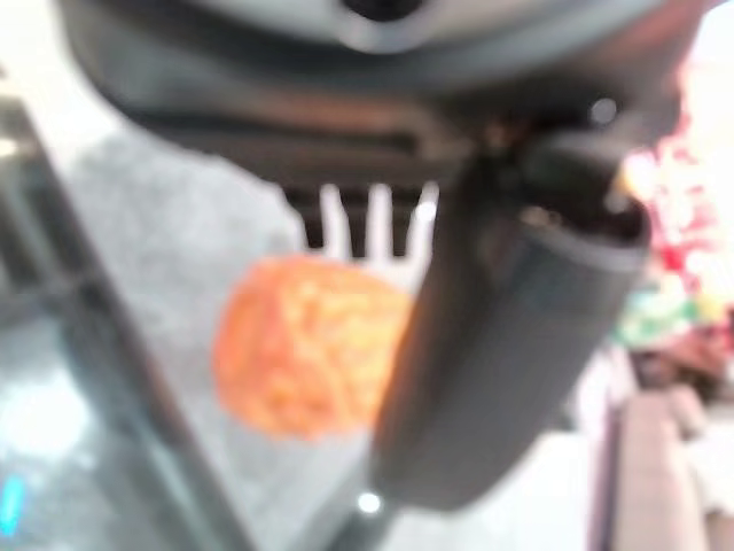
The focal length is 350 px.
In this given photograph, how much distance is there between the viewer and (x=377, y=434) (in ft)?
0.265

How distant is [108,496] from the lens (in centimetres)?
13.1

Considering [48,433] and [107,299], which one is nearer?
[48,433]

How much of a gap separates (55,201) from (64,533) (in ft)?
0.424

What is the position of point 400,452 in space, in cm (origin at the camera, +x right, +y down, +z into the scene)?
(0.4, 3.4, 7.3)

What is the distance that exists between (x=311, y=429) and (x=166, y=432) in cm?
6.2

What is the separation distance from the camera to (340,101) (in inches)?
1.82

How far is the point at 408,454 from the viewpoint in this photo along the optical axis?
0.072 metres

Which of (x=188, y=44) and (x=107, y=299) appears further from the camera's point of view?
(x=107, y=299)

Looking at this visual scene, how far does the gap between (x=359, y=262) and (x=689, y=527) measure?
1.900 meters

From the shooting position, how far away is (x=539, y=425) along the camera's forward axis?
0.062 meters

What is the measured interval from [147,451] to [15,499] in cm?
4.0

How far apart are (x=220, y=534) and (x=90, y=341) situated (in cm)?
10.1

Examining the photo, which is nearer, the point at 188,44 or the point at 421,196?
the point at 188,44

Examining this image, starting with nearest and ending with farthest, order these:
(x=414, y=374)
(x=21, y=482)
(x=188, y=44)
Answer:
(x=188, y=44) → (x=414, y=374) → (x=21, y=482)

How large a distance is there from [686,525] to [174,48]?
1993 mm

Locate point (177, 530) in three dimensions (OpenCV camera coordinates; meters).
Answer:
(-0.085, 0.100, 0.144)

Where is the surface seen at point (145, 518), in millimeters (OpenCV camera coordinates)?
(-94, 91, 137)

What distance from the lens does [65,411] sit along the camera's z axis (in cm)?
12.9

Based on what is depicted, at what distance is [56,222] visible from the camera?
146 millimetres

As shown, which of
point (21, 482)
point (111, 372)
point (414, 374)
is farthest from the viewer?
point (111, 372)

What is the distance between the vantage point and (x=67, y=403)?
13.0cm

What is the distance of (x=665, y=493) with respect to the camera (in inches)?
58.81
